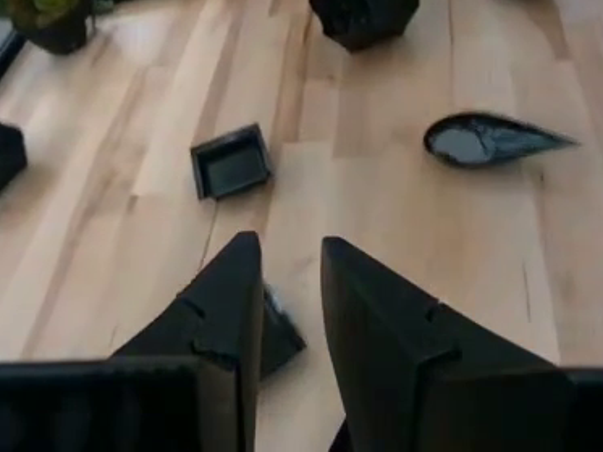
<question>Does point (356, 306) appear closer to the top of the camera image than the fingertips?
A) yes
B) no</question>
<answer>B) no</answer>
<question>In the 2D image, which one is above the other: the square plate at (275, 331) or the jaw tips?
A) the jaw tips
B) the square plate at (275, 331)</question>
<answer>A) the jaw tips</answer>
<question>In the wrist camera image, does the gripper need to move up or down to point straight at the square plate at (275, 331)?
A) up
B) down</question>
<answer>B) down</answer>
